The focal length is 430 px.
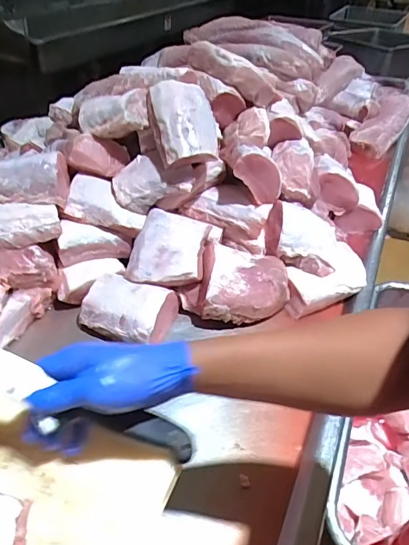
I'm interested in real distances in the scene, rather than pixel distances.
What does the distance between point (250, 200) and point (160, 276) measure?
0.24m

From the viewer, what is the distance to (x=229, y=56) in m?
0.90

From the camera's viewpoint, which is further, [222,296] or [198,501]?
[222,296]

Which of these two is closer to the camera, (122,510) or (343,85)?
(122,510)

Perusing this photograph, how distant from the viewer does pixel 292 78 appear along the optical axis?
4.208 feet

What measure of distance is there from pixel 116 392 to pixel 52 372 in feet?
0.21

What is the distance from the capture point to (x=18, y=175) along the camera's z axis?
76.1 cm

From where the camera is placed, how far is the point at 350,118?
58.02 inches

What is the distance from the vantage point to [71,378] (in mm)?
362

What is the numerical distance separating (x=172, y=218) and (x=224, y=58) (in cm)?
37.5

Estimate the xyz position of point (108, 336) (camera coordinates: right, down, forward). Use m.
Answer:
(-0.164, 0.109, 0.738)

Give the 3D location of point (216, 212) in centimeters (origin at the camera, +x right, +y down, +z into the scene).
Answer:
(2.4, -12.2, 87.3)

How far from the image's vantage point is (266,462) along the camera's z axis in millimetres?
605

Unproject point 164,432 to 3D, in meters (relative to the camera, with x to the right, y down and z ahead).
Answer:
(-0.036, 0.145, 0.391)

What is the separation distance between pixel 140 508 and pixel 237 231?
0.52m

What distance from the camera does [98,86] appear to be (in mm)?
975

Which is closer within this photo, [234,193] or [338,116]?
[234,193]

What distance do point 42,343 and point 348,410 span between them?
560 millimetres

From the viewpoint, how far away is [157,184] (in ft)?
2.69

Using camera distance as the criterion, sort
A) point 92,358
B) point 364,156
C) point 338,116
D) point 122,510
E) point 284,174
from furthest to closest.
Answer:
point 338,116, point 364,156, point 284,174, point 122,510, point 92,358

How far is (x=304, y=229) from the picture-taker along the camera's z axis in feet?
2.71

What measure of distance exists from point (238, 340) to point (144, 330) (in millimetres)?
363

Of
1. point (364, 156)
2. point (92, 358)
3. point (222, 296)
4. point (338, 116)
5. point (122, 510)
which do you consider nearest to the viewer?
point (92, 358)
